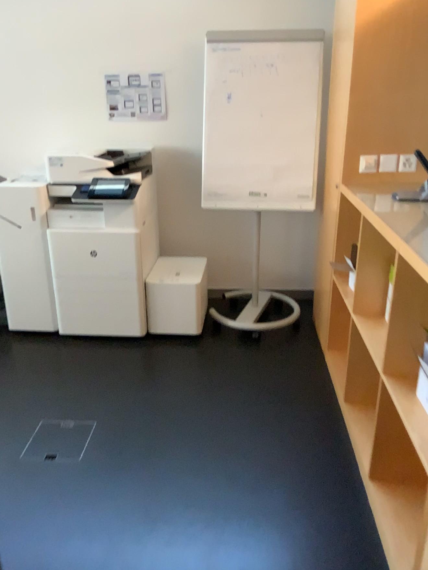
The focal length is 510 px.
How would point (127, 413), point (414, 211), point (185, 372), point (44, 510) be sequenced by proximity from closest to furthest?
1. point (44, 510)
2. point (414, 211)
3. point (127, 413)
4. point (185, 372)

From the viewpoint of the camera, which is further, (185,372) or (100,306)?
(100,306)

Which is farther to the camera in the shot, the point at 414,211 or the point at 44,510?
the point at 414,211

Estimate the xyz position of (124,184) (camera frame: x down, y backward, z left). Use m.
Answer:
(-0.60, -3.06, 0.53)

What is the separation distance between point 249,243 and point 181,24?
1.56 meters

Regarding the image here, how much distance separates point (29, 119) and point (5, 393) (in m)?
1.94

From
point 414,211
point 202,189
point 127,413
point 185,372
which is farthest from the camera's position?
point 202,189

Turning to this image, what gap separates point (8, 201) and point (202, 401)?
1.69m

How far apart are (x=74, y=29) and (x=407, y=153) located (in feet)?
7.56

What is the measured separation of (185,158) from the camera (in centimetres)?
367

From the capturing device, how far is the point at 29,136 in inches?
144

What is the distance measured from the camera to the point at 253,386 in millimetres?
2904

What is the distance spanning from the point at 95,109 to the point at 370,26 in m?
1.94

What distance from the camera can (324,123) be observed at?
10.2ft

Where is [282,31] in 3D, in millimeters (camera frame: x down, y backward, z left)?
(-1612, -3254, -439)

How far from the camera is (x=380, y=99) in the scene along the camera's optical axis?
8.25 ft

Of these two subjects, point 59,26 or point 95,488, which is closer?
point 95,488

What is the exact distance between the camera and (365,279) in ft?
7.42

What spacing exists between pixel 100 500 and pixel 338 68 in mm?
2513

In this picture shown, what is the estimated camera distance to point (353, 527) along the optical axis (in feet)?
6.49

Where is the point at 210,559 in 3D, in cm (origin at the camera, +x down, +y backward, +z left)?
(97, -183, 1)

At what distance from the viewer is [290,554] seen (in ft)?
6.10

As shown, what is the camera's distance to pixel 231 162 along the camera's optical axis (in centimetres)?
322
